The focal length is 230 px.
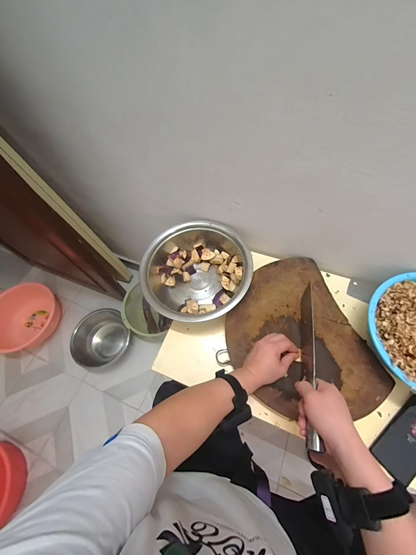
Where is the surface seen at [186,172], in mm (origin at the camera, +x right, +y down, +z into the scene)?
(-52, -255, 547)

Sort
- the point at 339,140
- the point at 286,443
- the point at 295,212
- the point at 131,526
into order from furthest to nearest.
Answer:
the point at 286,443 > the point at 295,212 > the point at 339,140 > the point at 131,526

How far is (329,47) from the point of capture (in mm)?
283

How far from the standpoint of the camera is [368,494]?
0.26 metres

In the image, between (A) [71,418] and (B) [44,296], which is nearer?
(A) [71,418]

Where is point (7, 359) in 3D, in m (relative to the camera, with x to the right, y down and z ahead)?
(-0.935, 0.380, 1.048)

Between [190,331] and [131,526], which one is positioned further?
[190,331]

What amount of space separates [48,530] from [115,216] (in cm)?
117.3

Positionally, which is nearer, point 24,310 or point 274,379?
point 274,379

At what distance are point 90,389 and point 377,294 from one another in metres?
1.08

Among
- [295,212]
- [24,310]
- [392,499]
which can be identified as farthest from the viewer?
[24,310]

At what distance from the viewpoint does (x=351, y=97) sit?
30.4 centimetres

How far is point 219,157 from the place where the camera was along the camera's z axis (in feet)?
1.58

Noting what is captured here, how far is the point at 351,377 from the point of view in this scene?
0.48m

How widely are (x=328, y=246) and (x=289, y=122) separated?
30.4 cm

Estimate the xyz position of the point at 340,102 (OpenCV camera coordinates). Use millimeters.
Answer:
(184, -242, 313)

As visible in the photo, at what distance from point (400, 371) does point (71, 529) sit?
1.714ft

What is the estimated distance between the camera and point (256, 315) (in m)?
0.56

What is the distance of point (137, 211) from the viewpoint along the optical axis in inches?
48.24

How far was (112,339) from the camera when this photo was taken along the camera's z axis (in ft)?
3.58

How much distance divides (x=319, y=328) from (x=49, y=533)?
0.53 meters

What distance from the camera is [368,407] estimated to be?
0.45 meters

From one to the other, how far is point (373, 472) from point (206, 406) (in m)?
0.22
